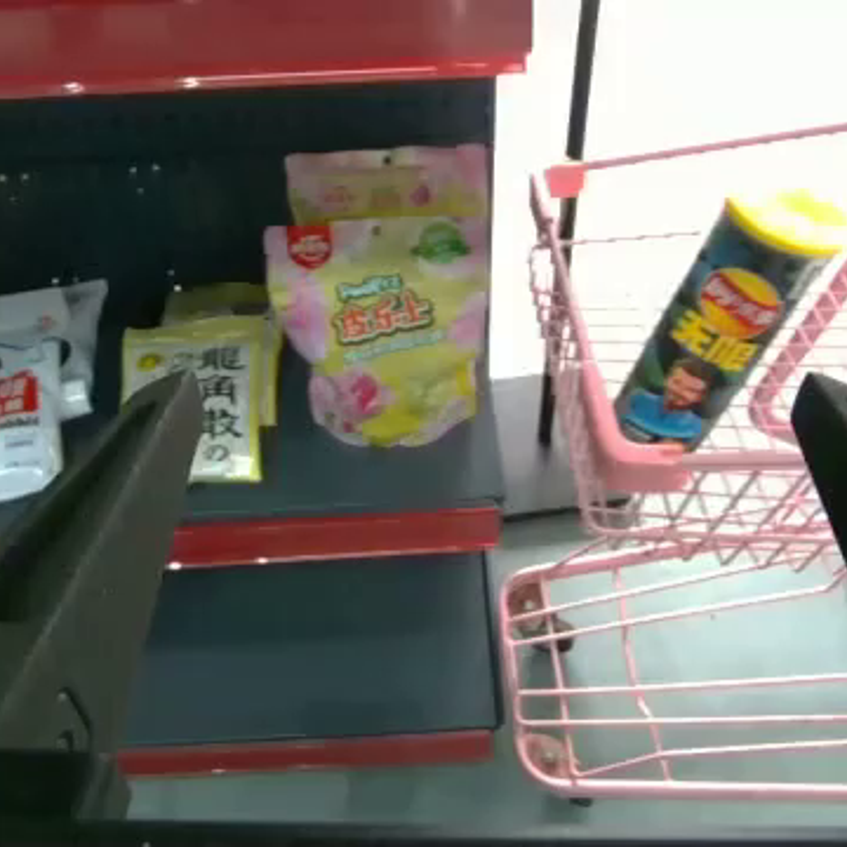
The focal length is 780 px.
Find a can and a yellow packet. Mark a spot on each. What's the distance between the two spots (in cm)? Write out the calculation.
Can: pixel (775, 243), depth ~ 39.3 cm
Yellow packet: pixel (377, 281), depth ~ 59.1 cm
Difference in the image plane ~ 21.7 cm
Depth difference = 59.1 - 39.3 = 19.8 cm
Distance = sqrt(difference in the image plane**2 + depth difference**2) = sqrt(21.7**2 + 19.8**2) = 29.4 cm
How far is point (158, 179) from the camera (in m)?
0.721
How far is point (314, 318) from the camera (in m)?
0.601
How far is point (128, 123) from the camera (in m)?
0.680
